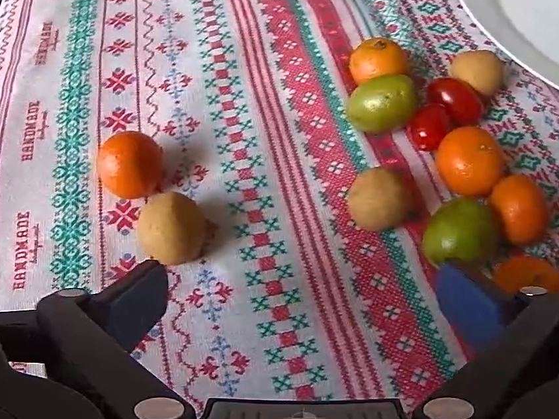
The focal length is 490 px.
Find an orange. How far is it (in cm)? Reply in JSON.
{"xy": [471, 163], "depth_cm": 21.6}
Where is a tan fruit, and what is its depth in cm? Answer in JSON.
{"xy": [170, 229], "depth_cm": 18.8}
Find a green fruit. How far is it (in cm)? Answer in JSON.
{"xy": [383, 104], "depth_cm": 23.4}
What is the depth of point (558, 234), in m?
0.21
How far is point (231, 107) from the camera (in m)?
0.26
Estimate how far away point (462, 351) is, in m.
0.18
